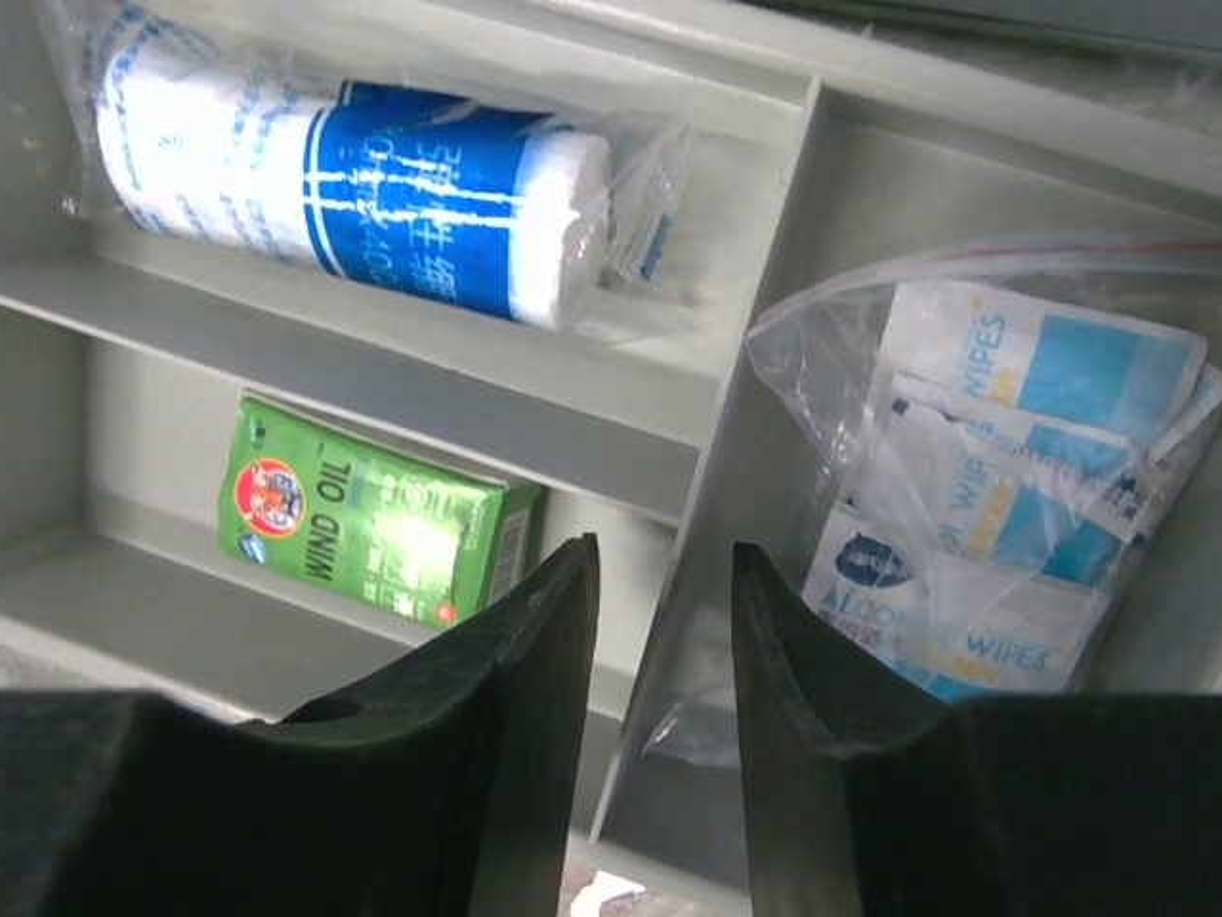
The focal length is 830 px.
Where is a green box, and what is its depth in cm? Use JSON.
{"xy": [377, 524], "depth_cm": 15.3}
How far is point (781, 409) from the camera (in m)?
0.143
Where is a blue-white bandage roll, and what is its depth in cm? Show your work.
Location: (422, 191)
Endpoints: (99, 111), (606, 237)
Size in the image = sqrt((606 - 99)^2 + (237 - 111)^2) = 522 px
Physical size ≈ 8.4 cm
Depth = focal length * physical size / size in the image = 830 * 8.4 / 522 = 13.4 cm
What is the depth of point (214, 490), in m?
0.185
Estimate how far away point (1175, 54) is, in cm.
12.0
